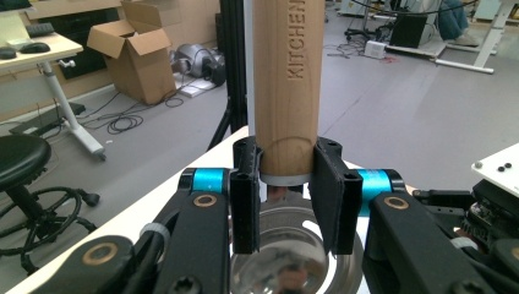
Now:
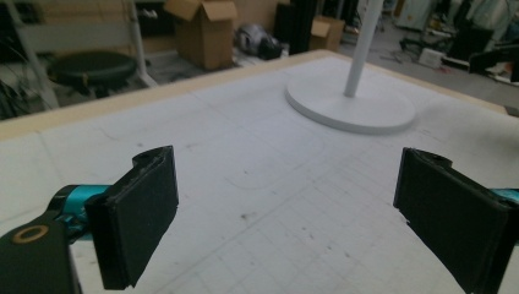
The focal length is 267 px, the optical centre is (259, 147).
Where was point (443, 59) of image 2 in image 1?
[387, 48]
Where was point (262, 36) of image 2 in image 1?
[203, 56]
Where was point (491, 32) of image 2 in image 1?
[425, 18]
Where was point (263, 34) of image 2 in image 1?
[204, 54]
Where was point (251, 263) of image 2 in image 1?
out of view
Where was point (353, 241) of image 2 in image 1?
out of view
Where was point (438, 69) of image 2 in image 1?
[384, 59]
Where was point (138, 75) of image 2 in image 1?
[69, 129]
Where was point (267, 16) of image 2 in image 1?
[207, 29]
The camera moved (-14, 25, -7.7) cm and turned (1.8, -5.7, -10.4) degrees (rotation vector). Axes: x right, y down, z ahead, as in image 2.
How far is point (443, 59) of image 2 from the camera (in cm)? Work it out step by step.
In image 1: (387, 48)
Lens distortion: small
With the camera's turn undone = (387, 48) rotated by (-1.8, 5.7, 10.4) degrees = (436, 80)
Disparity in y = 80 − 59 = 21 px
Pixels from centre = 80 − 147 = -67 px
Depth = (focal length × move down − pixels from centre × move ahead) ÷ disparity = (267 × 25 − (-67) × (-7.7)) ÷ 21 = (6675 − 515.9) ÷ 21 = 6159.1 ÷ 21 = 293.3 cm
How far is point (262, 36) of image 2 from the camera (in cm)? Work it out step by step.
In image 1: (203, 56)
Lens distortion: small
With the camera's turn undone = (203, 56) rotated by (-1.8, 5.7, 10.4) degrees = (247, 60)
Disparity in y = 60 − 36 = 24 px
Pixels from centre = 60 − 147 = -87 px
Depth = (focal length × move down − pixels from centre × move ahead) ÷ disparity = (267 × 25 − (-87) × (-7.7)) ÷ 24 = (6675 − 669.9) ÷ 24 = 6005.1 ÷ 24 = 250.2 cm
